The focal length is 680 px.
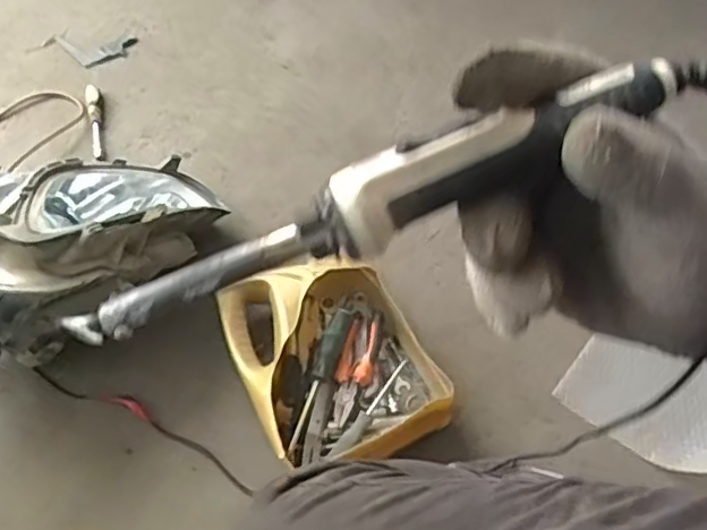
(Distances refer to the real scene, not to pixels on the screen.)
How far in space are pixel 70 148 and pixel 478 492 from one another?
0.90m

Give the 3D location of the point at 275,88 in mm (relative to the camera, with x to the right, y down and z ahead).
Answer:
(-133, -302, 1170)

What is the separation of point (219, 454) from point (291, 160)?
0.47 metres

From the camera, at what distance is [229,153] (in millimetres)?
1100

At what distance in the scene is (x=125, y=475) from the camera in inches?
32.90

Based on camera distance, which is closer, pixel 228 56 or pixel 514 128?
pixel 514 128

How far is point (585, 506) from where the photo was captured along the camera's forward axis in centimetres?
40.6

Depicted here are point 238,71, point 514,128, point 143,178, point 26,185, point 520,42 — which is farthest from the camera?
point 520,42

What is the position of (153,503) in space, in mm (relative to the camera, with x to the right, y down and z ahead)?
(-238, 284, 814)

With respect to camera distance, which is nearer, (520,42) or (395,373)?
(395,373)

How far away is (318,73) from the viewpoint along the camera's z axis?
117.0 cm

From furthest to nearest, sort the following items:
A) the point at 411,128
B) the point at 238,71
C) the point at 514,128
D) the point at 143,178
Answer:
1. the point at 238,71
2. the point at 411,128
3. the point at 143,178
4. the point at 514,128

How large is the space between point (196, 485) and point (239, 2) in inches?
35.95

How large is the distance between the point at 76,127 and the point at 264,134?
11.76 inches

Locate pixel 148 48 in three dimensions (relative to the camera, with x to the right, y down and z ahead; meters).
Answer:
(-0.373, -0.396, 1.247)

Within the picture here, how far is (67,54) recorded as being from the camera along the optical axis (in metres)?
1.23

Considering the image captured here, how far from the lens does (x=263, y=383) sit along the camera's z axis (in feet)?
2.58

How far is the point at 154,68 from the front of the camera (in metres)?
1.22

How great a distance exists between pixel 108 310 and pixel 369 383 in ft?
2.05

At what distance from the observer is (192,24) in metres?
1.29

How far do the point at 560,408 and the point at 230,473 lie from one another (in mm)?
404

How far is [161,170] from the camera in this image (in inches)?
38.34
